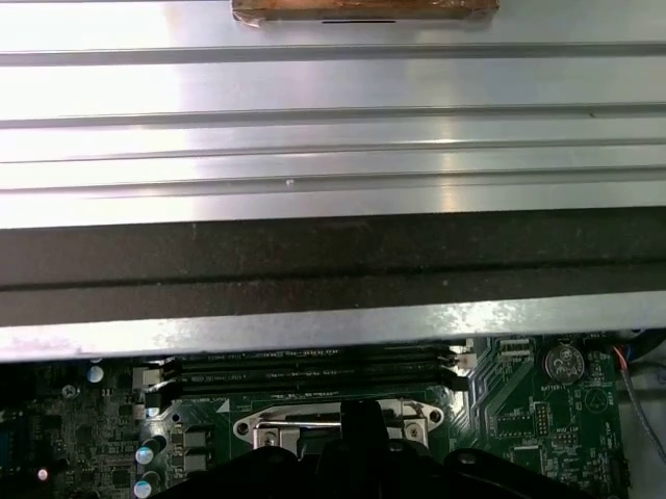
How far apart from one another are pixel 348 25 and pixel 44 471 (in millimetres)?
279

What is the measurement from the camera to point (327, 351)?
7.96 inches

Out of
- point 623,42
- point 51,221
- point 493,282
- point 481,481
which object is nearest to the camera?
point 493,282

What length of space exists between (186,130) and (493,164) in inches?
7.18

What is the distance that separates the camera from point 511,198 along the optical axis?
246 mm

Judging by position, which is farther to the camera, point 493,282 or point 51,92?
point 51,92

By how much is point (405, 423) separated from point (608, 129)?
21.5 cm

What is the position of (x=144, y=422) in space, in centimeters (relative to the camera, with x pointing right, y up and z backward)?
(-9.0, -8.1, -19.6)

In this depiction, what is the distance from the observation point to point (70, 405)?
196 mm

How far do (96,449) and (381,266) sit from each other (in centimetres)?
20.2

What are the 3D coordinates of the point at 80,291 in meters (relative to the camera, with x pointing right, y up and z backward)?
(-0.035, -0.005, -0.057)

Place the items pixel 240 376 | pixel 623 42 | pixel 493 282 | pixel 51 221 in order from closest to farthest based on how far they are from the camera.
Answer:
pixel 493 282 → pixel 240 376 → pixel 51 221 → pixel 623 42

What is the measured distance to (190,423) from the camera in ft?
0.648

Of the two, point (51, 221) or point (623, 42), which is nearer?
point (51, 221)

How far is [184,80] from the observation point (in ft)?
0.784

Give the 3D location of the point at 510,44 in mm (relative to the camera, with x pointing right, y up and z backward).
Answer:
(109, 129, -250)

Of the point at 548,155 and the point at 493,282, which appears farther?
the point at 548,155

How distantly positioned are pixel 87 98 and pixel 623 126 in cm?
32.1

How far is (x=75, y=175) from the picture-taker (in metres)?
0.233

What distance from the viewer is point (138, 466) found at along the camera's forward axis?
0.636 feet

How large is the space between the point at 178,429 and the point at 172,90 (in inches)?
7.30

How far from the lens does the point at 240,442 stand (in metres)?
0.198

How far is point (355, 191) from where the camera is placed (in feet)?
0.796
